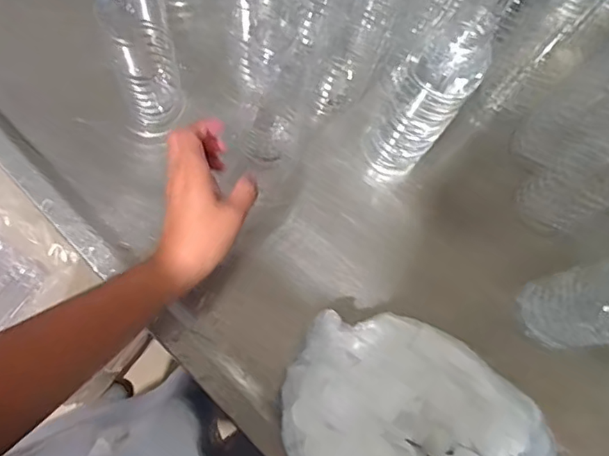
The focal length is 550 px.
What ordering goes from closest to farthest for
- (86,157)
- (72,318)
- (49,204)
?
(72,318) < (49,204) < (86,157)

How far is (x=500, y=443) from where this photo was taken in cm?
47.9

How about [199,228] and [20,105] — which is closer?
[199,228]

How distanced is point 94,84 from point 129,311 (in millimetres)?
357

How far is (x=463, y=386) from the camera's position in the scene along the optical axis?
479 millimetres

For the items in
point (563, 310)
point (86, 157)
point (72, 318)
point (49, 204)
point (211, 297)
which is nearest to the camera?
point (72, 318)

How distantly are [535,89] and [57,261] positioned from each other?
632 millimetres

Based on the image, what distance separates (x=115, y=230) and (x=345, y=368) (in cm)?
26.2

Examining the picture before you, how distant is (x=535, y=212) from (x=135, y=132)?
1.374 ft

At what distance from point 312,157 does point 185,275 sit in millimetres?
228

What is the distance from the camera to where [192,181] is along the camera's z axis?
1.392 ft

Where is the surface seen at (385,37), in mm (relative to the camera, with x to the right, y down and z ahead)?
(80, -196, 562)

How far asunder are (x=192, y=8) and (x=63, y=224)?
0.31 metres

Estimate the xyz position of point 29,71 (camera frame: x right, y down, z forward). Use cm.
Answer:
(-32.7, -18.6, 60.5)

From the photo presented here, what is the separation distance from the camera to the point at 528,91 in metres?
0.59

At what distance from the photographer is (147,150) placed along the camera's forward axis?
59.9cm

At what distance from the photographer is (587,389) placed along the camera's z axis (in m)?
0.54

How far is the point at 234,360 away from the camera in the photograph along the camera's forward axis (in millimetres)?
521

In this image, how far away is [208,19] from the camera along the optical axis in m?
0.62

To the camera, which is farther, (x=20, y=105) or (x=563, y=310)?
(x=20, y=105)

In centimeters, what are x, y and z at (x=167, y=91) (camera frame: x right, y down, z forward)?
(-14.8, -14.7, 56.3)

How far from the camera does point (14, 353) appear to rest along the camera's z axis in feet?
1.25

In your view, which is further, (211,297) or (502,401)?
(211,297)
